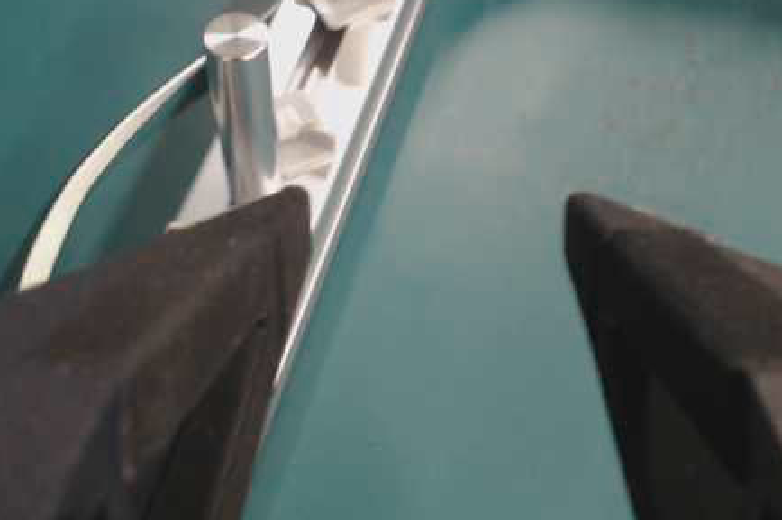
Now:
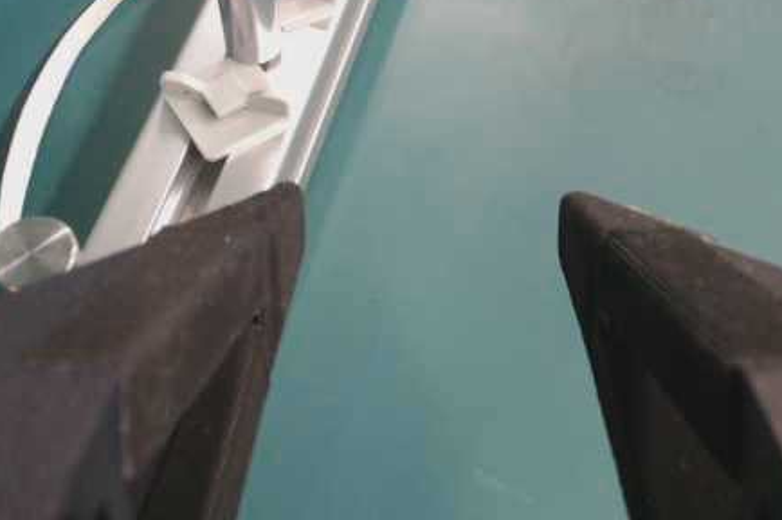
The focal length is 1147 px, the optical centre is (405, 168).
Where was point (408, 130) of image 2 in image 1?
[408, 269]
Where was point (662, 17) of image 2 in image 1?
[655, 152]
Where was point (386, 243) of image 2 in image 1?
[387, 385]
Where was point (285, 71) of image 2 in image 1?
hidden
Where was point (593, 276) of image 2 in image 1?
on the gripper
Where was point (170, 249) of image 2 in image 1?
on the gripper
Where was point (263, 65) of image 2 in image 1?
hidden
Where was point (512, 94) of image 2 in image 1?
[510, 232]
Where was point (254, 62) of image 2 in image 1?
hidden
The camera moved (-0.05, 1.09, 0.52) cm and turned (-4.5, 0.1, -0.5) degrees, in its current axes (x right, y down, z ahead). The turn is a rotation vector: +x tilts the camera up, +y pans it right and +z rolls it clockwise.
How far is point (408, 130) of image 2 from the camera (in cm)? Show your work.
Same point in image 1: (408, 269)
Lens distortion: small
Without the rotation = (408, 269) rotated by (4.5, -0.1, 0.5) degrees = (406, 179)
Shift in y = 179 − 130 = 49 px
Pixels from centre = 179 − 168 = 11 px
Depth = (focal length × move down − pixels from centre × move ahead) ÷ shift = (1147 × 1.09 − 11 × 0.52) ÷ 49 = (1250.23 − 5.72) ÷ 49 = 1244.51 ÷ 49 = 25.4 cm
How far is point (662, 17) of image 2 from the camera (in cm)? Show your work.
Same point in image 1: (655, 152)
Lens distortion: small
Without the rotation = (655, 152) rotated by (4.5, -0.1, 0.5) degrees = (654, 64)
Shift in y = 64 − 17 = 47 px
Pixels from centre = 64 − 168 = -104 px
Depth = (focal length × move down − pixels from centre × move ahead) ÷ shift = (1147 × 1.09 − (-104) × 0.52) ÷ 47 = (1250.23 − (-54.08)) ÷ 47 = 1304.31 ÷ 47 = 27.8 cm
